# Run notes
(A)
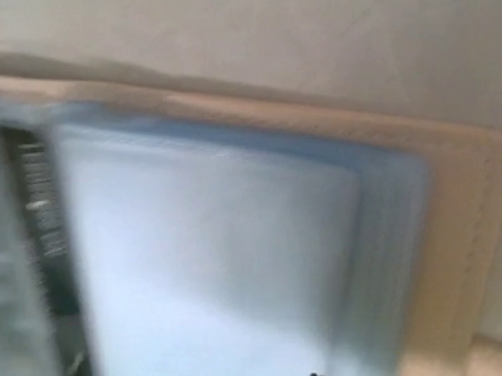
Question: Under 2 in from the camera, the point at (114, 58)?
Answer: no

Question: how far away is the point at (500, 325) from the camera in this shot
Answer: approximately 3.6 in

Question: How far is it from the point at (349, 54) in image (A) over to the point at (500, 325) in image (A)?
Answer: approximately 2.2 in

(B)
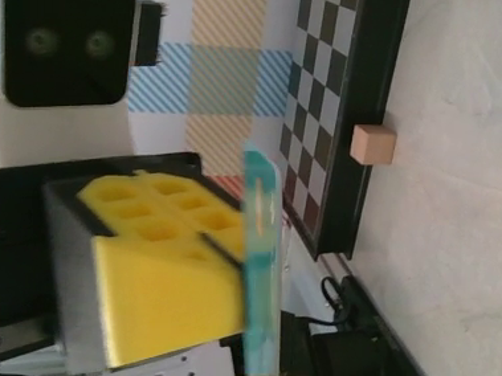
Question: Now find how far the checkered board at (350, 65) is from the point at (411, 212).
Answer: approximately 5.7 in

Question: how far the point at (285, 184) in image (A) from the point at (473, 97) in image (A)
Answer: approximately 1.3 in

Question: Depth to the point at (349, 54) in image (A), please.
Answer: approximately 3.2 in

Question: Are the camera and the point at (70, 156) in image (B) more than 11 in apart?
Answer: no

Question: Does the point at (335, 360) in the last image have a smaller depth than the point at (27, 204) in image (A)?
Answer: no

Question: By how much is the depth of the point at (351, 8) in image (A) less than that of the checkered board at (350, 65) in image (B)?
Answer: 15.9 in

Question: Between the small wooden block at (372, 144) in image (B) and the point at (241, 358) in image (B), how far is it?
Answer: approximately 8.8 in

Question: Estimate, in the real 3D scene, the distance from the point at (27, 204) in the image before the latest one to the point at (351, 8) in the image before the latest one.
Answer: approximately 3.0 in

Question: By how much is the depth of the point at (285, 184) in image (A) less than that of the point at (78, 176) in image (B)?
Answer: 3.4 in

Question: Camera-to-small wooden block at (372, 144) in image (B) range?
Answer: approximately 18.7 in

